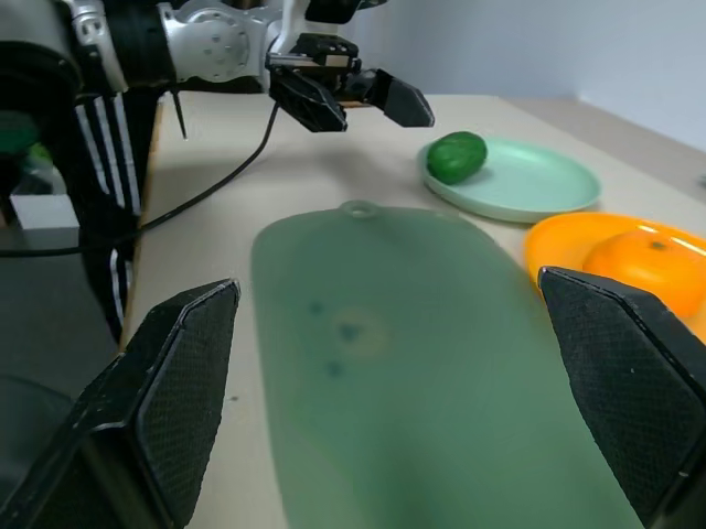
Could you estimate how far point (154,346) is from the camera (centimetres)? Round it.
7 centimetres.
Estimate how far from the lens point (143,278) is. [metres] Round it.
0.31 metres.
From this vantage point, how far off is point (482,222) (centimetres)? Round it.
42 centimetres.
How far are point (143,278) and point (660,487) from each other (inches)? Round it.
12 inches.
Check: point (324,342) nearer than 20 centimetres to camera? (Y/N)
N.
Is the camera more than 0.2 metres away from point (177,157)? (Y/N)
Y.
